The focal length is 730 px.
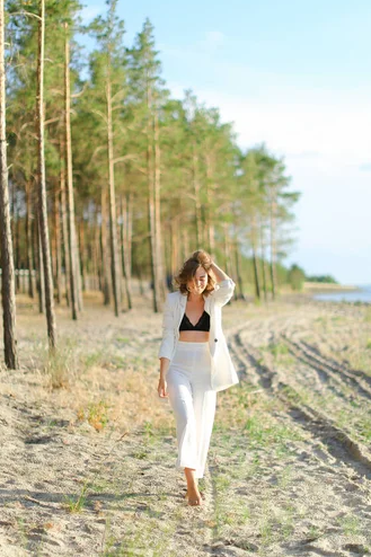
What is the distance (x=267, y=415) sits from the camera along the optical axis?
12280 millimetres

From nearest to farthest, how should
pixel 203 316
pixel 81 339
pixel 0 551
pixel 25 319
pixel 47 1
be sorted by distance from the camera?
1. pixel 0 551
2. pixel 203 316
3. pixel 47 1
4. pixel 81 339
5. pixel 25 319

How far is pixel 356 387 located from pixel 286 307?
112 ft

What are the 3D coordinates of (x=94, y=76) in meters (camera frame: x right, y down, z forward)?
(-3.78, -8.36, 30.15)

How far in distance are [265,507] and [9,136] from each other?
1967 centimetres

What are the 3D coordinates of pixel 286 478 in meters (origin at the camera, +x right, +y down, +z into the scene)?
(1.16, 2.29, 8.31)

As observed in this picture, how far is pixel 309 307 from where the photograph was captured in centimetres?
5003

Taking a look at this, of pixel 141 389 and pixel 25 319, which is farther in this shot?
pixel 25 319

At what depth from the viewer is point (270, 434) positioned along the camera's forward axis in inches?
424

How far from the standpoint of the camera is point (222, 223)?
51.3 metres

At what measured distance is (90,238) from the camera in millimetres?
52542

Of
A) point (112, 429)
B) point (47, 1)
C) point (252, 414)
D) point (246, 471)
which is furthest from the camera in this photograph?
point (47, 1)

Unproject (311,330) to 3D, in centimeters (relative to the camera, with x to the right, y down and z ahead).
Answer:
(500, 208, 2881)

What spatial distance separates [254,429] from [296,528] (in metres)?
4.37

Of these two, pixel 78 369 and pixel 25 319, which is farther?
pixel 25 319

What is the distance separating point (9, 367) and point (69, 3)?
902cm

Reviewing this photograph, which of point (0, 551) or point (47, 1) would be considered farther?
point (47, 1)

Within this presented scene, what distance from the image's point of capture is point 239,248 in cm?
5715

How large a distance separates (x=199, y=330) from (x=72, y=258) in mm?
21570

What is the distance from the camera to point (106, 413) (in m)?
10.8

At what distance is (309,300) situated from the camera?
65.0 m

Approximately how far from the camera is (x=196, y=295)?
7.22 metres

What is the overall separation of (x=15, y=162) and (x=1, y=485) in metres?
20.5
